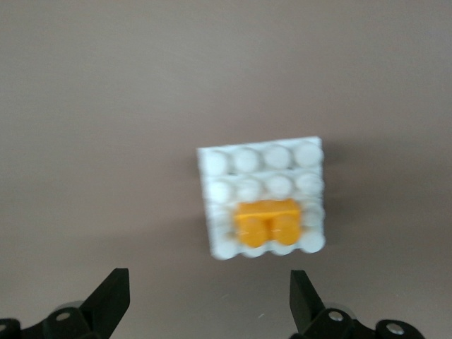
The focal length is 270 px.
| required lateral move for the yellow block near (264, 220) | right |
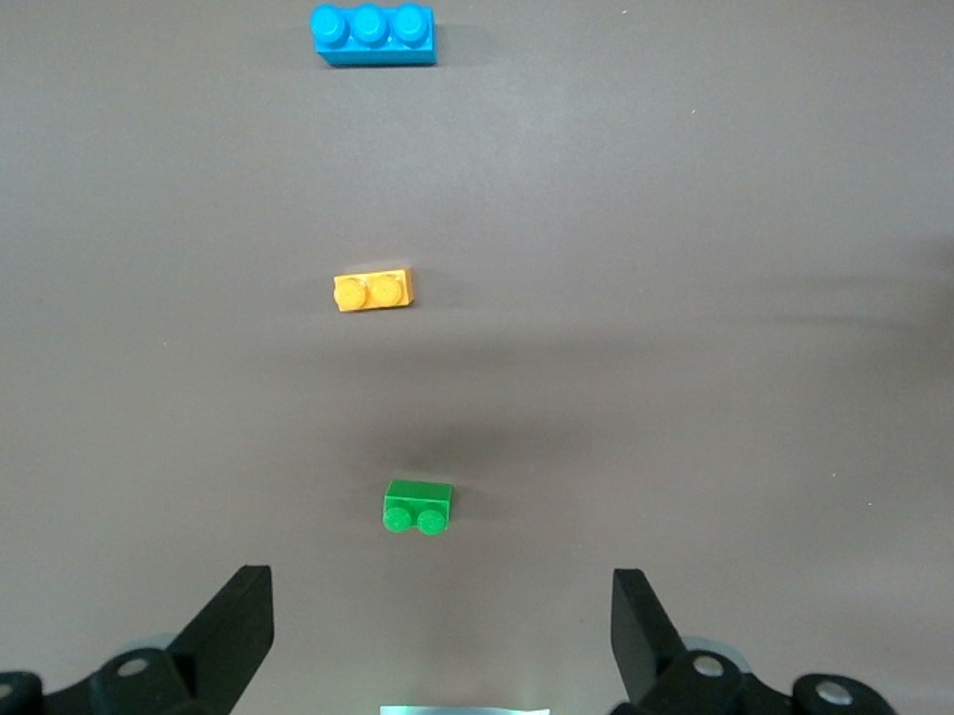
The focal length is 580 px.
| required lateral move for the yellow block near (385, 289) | left |
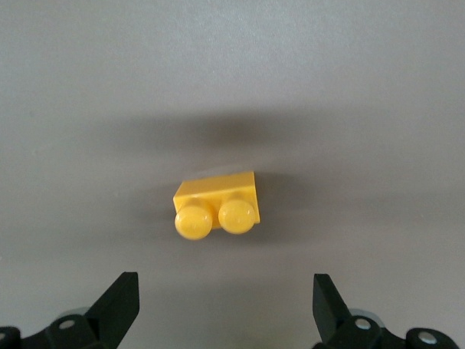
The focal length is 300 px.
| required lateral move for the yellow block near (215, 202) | left |
